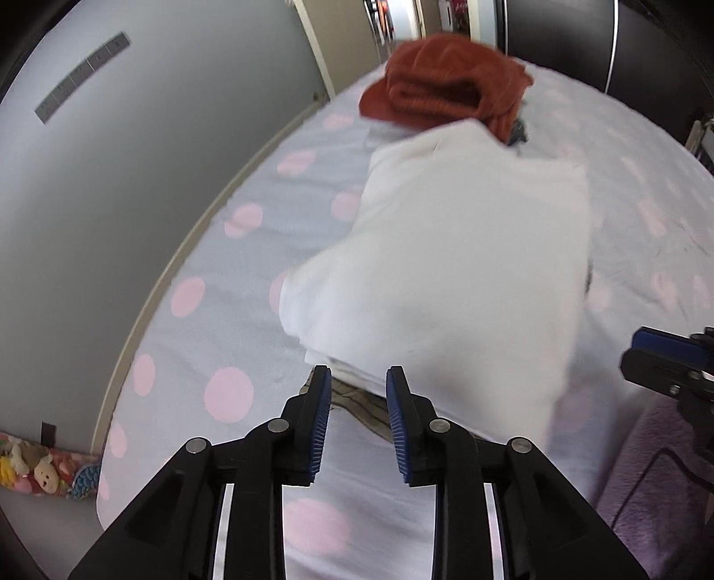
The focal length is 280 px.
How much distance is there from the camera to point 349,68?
3.910ft

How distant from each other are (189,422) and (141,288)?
989 mm

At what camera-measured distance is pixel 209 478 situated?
0.182ft

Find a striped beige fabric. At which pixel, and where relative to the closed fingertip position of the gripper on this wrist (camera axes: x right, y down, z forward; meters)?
(361,406), offset (0.003, 0.047, 0.075)

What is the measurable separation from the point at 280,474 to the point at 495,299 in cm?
14.7

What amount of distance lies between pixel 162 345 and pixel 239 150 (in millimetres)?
1127

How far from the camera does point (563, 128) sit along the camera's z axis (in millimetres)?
347

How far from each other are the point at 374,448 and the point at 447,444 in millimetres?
187

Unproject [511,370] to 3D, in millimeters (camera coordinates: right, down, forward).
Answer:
(88, 39, 137)

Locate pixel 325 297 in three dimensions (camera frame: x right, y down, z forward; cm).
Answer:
(-2.1, -0.3, 17.8)

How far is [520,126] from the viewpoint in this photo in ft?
0.996

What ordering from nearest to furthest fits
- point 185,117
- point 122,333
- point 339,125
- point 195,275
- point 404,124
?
point 404,124, point 195,275, point 339,125, point 185,117, point 122,333

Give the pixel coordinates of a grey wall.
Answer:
[133,178]

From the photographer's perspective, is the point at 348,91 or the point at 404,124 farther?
the point at 348,91

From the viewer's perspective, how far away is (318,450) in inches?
3.14

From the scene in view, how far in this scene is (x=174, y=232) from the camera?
97.7 cm

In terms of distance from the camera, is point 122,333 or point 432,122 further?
point 122,333

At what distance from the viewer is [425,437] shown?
75mm

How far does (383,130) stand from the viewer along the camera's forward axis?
39.4 cm
